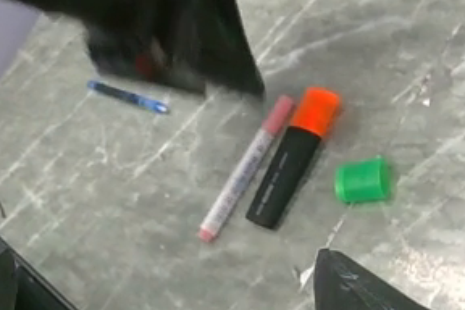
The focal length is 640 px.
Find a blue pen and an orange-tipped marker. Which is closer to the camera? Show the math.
Blue pen: pixel (155, 105), depth ≈ 56.5 cm
Orange-tipped marker: pixel (320, 108), depth ≈ 44.1 cm
Compare the depths: 44.1 < 56.5
Answer: orange-tipped marker
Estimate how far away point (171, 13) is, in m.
0.363
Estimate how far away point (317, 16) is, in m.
0.501
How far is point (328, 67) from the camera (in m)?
0.473
